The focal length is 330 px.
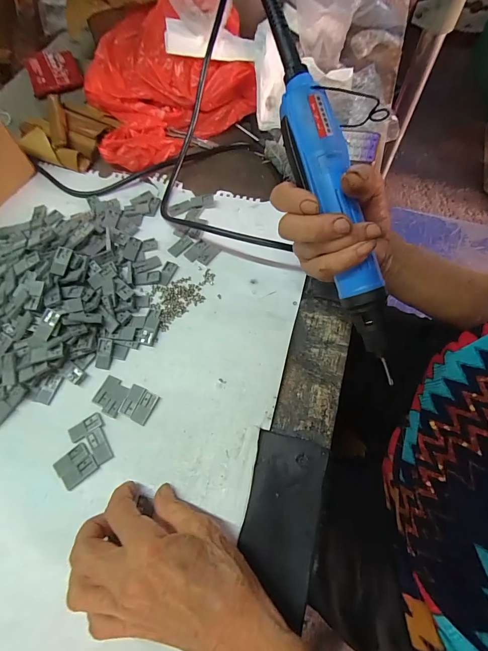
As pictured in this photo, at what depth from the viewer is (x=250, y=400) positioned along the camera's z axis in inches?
11.15

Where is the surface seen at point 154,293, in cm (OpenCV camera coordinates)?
(-9.4, -3.4, 34.4)

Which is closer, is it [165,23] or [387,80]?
[165,23]

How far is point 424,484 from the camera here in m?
0.253

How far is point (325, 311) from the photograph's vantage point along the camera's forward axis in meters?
0.326

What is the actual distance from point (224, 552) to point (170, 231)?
319 millimetres

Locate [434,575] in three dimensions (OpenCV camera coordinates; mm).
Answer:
(134, 176, 230)

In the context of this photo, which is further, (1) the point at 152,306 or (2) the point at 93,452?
(1) the point at 152,306

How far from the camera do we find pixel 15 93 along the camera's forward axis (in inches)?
21.23

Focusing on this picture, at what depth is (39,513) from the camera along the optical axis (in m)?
0.256

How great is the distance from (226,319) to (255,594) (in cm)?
21.2

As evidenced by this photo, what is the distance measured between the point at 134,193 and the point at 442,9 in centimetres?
56.7

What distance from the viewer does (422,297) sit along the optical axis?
0.961ft

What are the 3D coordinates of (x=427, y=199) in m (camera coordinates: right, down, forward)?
(0.736, -0.506, 1.311)

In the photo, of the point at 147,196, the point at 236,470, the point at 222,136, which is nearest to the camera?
the point at 236,470

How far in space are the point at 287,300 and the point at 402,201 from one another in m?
1.251

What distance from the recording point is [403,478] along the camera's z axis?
291mm

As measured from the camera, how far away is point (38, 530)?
25.2cm

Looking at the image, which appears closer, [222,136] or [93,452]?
[93,452]

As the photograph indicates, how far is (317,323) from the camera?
0.322 metres

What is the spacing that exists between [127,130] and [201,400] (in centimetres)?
38.8

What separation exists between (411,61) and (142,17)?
0.461 m

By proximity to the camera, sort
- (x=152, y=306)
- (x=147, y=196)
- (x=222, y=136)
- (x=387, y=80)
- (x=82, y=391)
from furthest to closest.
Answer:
(x=387, y=80) > (x=222, y=136) > (x=147, y=196) > (x=152, y=306) > (x=82, y=391)
